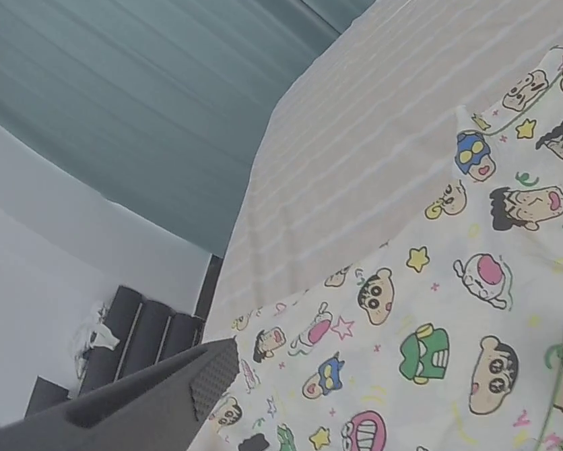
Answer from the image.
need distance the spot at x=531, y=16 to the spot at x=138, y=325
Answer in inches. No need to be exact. Roughly 86 in in a straight line.
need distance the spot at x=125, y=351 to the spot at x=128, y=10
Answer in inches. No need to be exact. Roughly 65 in in a straight line.
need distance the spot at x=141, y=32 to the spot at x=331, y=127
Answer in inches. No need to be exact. Roughly 50 in in a straight line.
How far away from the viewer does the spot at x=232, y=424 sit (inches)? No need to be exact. 16 in or so.
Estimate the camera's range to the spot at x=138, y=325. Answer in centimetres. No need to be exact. Somewhere near 201 cm.
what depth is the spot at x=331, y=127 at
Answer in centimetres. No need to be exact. That's 68 cm.
